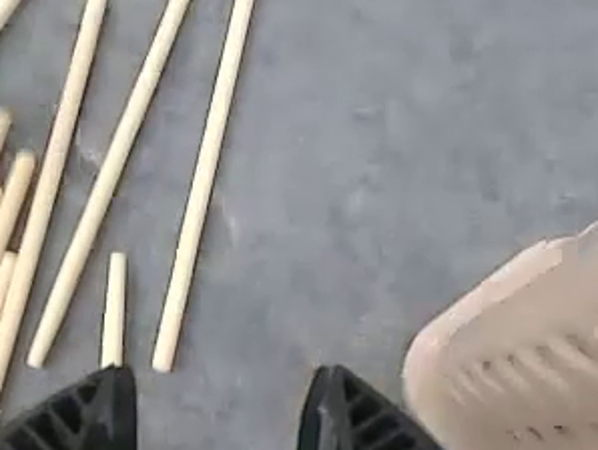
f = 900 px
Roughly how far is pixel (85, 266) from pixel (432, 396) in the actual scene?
0.105 meters.
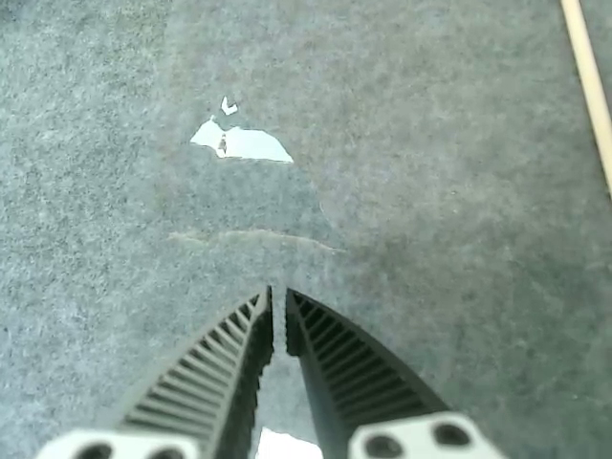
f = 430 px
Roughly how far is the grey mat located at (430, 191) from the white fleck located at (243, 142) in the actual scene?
0.088 meters.
